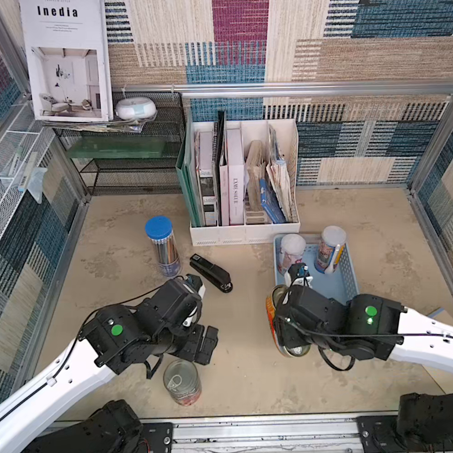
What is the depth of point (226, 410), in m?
0.794
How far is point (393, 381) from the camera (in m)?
0.828
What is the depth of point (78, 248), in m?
1.091
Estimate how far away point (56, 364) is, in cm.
44.8
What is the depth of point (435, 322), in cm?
47.0
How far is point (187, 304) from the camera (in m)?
0.542
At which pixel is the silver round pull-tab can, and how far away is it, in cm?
(181, 378), 73.5 cm
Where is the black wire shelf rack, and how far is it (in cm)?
(121, 157), 99.4 cm
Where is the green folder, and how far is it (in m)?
(187, 163), 0.847 m
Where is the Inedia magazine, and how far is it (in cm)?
(70, 77), 79.8 cm
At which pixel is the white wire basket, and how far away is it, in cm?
(1, 184), 76.6 cm
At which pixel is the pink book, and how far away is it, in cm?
(233, 200), 101.3 cm
